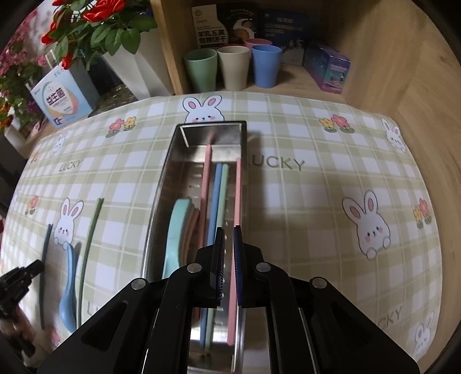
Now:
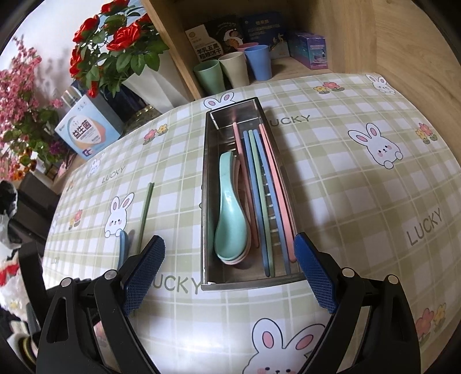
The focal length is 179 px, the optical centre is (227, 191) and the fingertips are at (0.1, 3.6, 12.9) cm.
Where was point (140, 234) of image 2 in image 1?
[84, 259]
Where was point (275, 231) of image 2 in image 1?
[220, 310]
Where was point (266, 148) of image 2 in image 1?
[236, 202]
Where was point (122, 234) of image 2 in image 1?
[69, 248]
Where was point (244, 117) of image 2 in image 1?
[223, 139]
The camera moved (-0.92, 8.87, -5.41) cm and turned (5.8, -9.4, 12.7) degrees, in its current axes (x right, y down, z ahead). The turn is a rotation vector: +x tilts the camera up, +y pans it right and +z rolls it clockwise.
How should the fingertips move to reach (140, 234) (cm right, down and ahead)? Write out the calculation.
Same point in image 1: (84, 259)
Lens distortion: too large to triangulate
Depth by eye ~ 25.3 cm
Right of the camera ~ -13.8 cm
Down from the camera ~ 6.8 cm
From the fingertips = (right, down, depth) - fingertips = (-13.8, 6.8, 25.3) - (0.1, 3.6, 12.9) = (-13.9, 3.2, 12.4) cm
Between the fingers? no
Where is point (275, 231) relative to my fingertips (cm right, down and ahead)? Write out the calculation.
Same point in image 1: (220, 310)
Lens distortion: too large to triangulate
Depth by eye ~ 19.2 cm
Right of the camera ~ 5.4 cm
Down from the camera ~ 4.5 cm
From the fingertips = (right, down, depth) - fingertips = (5.4, 4.5, 19.2) - (0.1, 3.6, 12.9) = (5.3, 0.9, 6.3) cm
Between the fingers? no
